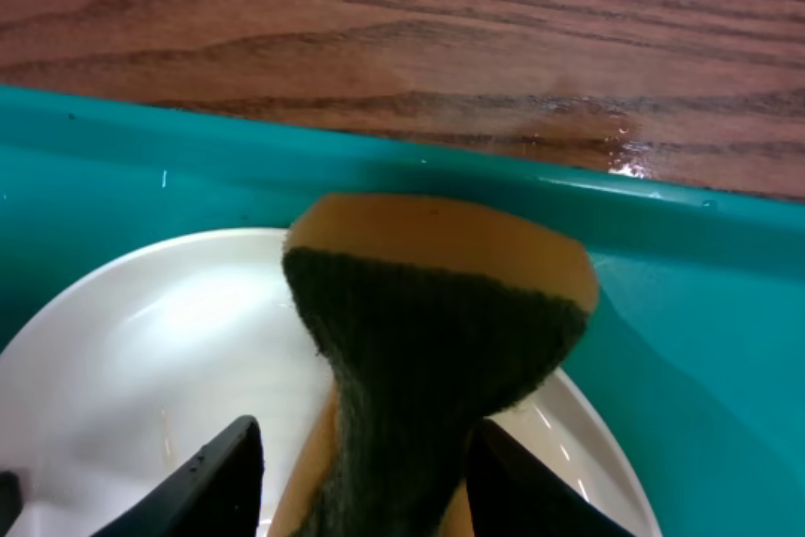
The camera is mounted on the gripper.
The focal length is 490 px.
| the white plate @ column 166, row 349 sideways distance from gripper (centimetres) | 5.5 to the left |
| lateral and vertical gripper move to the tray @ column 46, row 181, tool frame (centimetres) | 10.0 to the left and 3.3 up |
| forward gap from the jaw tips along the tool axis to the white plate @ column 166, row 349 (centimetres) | 4.2 |
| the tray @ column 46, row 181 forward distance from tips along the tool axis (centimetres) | 7.6 |
